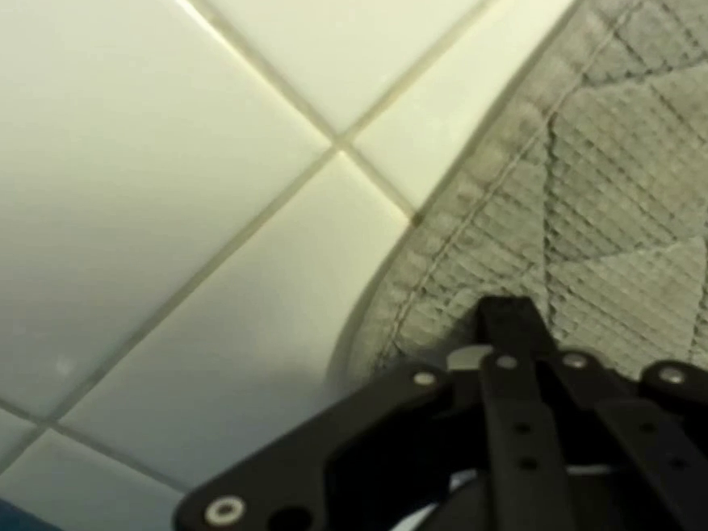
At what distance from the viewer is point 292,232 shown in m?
0.148

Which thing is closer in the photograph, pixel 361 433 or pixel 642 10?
pixel 361 433

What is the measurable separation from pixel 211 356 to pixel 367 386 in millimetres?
60

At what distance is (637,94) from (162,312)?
0.422 ft

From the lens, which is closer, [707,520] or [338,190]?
[707,520]

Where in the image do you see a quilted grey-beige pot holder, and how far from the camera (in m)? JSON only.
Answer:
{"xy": [691, 181], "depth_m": 0.150}

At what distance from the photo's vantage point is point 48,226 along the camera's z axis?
140 mm

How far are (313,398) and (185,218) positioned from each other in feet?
0.215

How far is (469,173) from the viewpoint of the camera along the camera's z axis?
0.143m

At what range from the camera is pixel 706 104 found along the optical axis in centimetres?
14.1

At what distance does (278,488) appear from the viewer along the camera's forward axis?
0.299ft

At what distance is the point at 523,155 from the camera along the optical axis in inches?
5.58

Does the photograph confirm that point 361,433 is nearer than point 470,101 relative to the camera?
Yes

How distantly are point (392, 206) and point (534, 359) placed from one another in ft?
0.167

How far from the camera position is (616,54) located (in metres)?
0.133

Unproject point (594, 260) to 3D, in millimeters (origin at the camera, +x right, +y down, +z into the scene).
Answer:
(66, -1, 158)

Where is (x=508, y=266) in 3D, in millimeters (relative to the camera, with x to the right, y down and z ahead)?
(42, 0, 156)

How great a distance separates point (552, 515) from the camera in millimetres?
73
